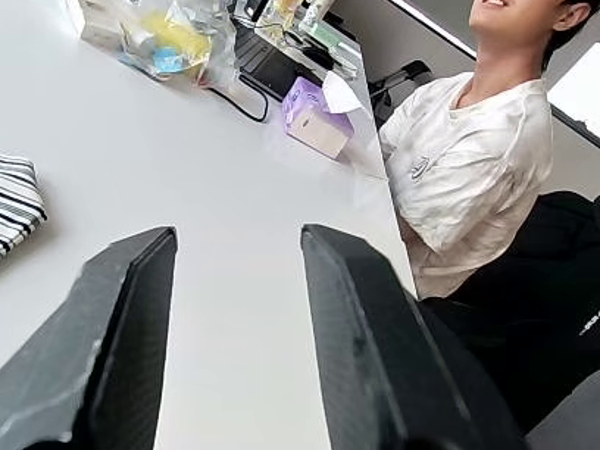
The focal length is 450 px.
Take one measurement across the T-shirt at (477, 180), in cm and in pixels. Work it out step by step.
True size ≈ 36.3 cm
Edges: (453, 77), (495, 256)
Size in the image = √((495 − 453)² + (256 − 77)²) = 184 px
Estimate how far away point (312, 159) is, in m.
0.667
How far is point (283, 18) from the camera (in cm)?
107.5
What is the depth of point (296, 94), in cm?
72.6
